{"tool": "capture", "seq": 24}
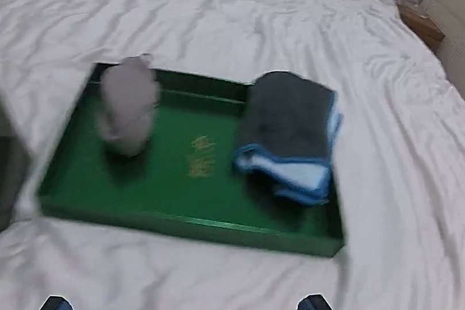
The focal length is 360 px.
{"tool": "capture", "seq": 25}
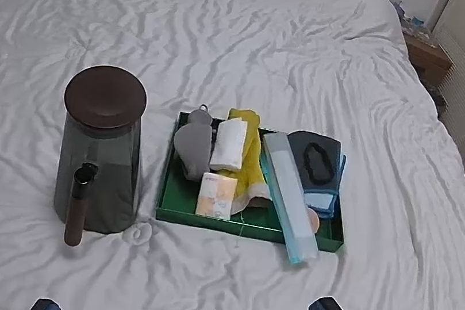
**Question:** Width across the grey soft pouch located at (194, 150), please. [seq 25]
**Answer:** around 6.6 cm

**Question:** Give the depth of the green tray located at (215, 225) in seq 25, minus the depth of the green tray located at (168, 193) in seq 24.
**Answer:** 21.9 cm

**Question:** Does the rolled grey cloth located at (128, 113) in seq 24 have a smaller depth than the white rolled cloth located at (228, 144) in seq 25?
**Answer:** yes

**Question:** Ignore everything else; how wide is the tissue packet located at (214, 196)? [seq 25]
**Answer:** around 5.3 cm

